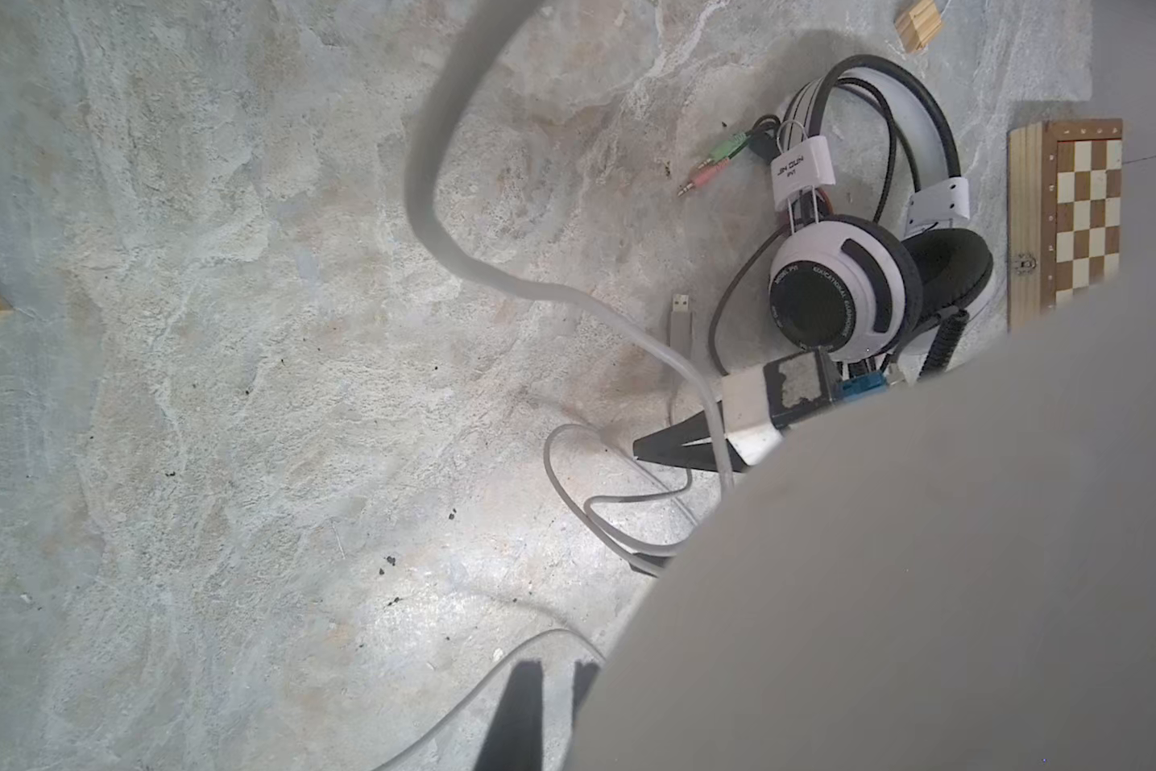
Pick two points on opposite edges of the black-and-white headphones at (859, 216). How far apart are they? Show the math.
Physical span ≈ 19.0 cm
Edges: (815, 81), (902, 348)
Apparent span = sqrt((902 - 815)^2 + (348 - 81)^2) = 281 px
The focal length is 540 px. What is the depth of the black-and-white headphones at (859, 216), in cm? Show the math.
Depth = focal length * physical span / apparent span = 540 * 19.0 / 281 = 36.5 cm
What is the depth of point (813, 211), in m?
0.40
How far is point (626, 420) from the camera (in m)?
0.41
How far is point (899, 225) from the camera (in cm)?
48.3
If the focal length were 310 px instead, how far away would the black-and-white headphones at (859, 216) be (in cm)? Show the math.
Depth = focal length * physical span / apparent span = 310 * 19.0 / 281 = 21.0 cm
